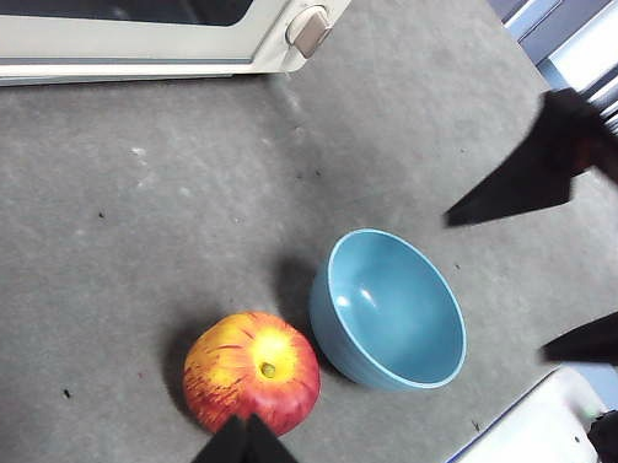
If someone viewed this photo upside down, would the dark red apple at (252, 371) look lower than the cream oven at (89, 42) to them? no
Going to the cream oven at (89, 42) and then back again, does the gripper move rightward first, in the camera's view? no
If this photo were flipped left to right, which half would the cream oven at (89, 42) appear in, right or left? right
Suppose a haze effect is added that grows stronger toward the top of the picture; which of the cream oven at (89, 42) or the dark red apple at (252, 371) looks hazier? the cream oven
